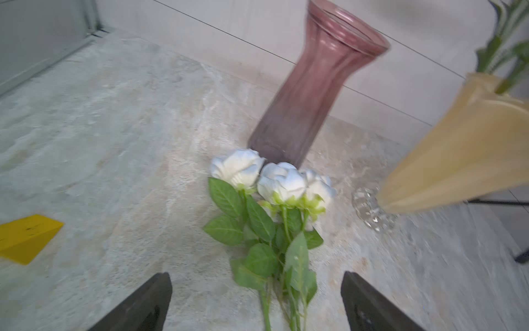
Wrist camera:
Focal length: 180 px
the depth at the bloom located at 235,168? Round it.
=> The bloom located at 235,168 lies at roughly 10 inches from the camera.
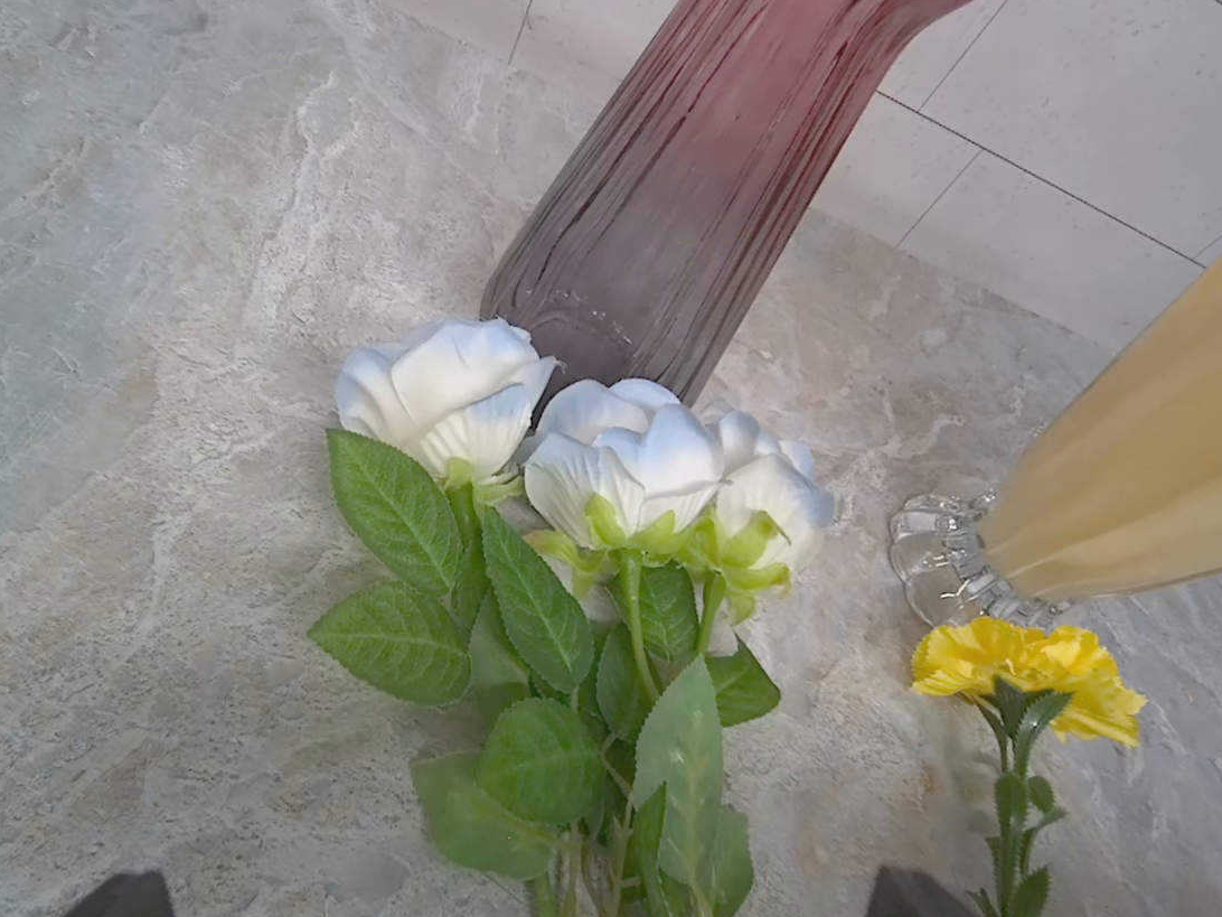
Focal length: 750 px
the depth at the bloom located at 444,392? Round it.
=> The bloom located at 444,392 lies at roughly 10 inches from the camera.
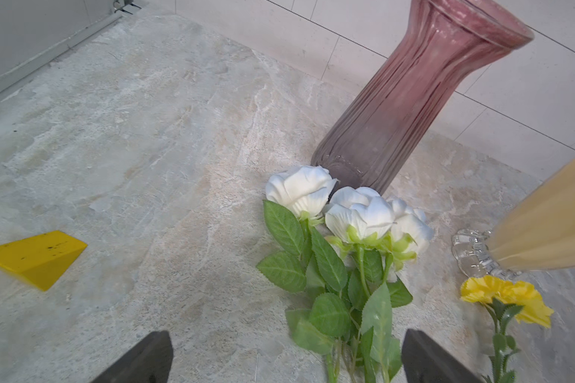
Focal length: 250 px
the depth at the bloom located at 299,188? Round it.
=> The bloom located at 299,188 lies at roughly 10 inches from the camera.
